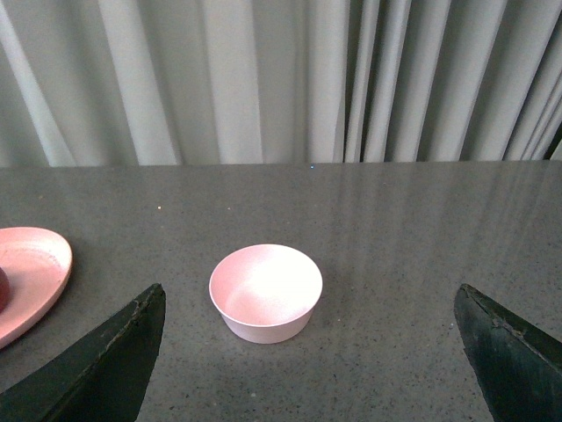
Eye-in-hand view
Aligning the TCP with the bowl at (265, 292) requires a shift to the left.
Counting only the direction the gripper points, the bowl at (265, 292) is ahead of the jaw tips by 25 centimeters.
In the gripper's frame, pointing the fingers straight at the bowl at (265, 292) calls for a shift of 3 centimeters to the left and 23 centimeters down.
